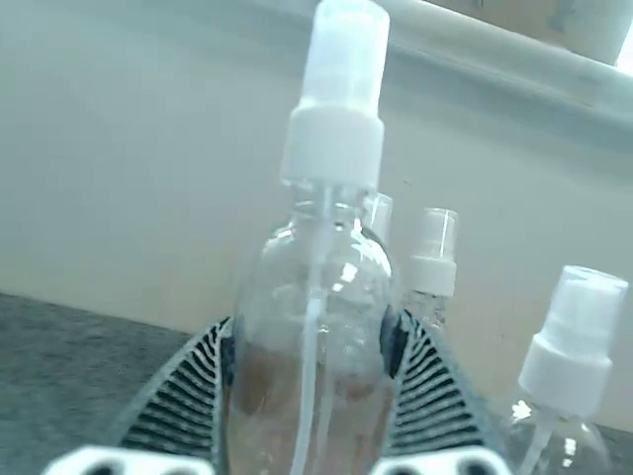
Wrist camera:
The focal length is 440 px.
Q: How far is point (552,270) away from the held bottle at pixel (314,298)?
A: 0.300 meters
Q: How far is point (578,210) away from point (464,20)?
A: 0.175 meters
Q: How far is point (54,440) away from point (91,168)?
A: 0.194 meters
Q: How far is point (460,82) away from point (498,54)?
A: 0.032 meters
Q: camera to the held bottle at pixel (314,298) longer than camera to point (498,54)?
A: No
